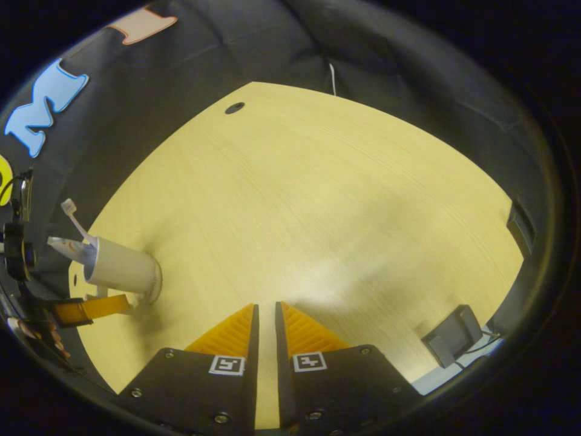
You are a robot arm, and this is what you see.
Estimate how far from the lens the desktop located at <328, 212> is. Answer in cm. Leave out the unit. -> 21.6
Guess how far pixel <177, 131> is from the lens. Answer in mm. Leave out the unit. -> 482
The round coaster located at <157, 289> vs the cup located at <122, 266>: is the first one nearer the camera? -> no
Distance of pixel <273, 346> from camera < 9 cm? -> no
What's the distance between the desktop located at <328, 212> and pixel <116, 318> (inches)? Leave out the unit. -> 17.3
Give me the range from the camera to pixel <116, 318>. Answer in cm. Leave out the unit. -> 22.8
